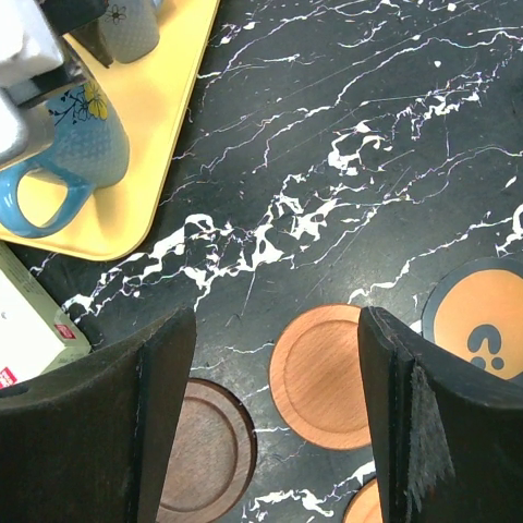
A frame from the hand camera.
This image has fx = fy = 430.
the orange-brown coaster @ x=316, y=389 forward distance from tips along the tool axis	1.2 in
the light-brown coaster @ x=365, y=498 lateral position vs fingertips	Right by 1.9 in
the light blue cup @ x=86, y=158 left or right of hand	Left
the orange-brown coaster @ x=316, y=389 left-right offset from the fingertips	Right by 0.8 in
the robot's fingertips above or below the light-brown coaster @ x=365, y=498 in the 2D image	Above
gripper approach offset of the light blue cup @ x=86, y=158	5.4 in
